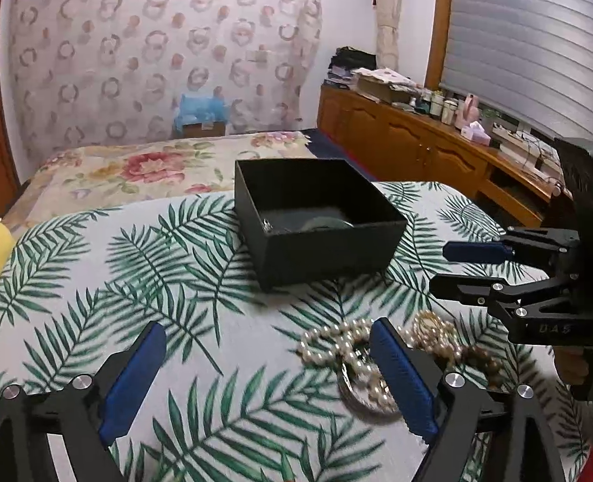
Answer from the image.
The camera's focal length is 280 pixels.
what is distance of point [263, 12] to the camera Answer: Approx. 1.53 meters
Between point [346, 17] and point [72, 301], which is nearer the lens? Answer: Point [72, 301]
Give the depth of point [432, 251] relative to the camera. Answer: Approx. 0.30 meters
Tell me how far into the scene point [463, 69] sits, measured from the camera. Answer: Approx. 1.40 meters
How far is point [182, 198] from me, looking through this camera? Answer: Approx. 0.30 meters
